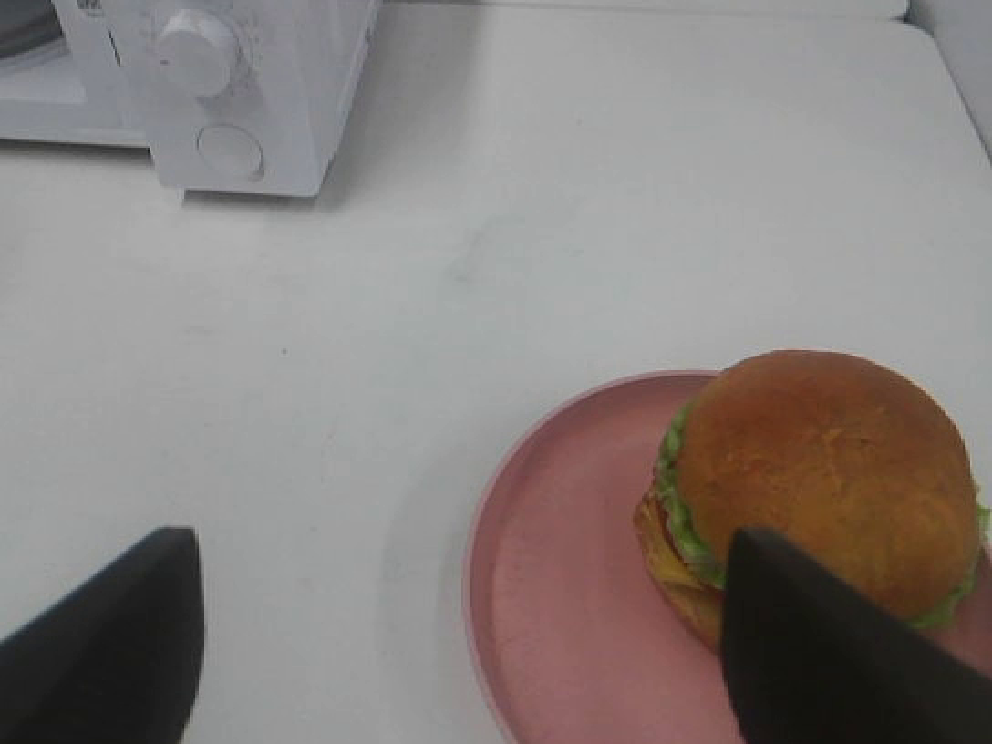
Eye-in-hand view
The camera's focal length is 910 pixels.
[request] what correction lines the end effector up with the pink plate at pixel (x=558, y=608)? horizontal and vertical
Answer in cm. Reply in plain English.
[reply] Move 4.1 cm to the right and 15.5 cm down to align with the pink plate.
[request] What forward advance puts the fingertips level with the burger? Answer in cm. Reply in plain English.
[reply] It's 14.9 cm.
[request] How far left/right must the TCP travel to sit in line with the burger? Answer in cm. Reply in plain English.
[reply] For the burger: 11.1 cm to the right.
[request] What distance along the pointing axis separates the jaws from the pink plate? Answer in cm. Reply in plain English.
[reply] About 20.5 cm, forward only.
